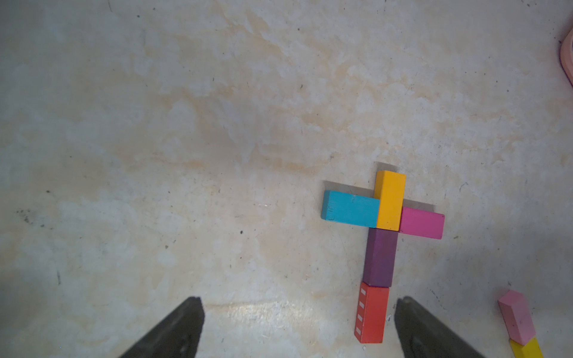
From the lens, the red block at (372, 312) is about 21 centimeters away.
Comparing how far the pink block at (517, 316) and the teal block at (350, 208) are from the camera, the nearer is the teal block.
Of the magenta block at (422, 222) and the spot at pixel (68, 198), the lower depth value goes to the spot at pixel (68, 198).
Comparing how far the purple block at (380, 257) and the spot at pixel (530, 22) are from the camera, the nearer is the purple block at (380, 257).
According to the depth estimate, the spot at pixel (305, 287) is 21 centimeters from the camera.
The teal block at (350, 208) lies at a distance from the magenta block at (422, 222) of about 9 centimeters.
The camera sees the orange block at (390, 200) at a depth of 22 centimeters.
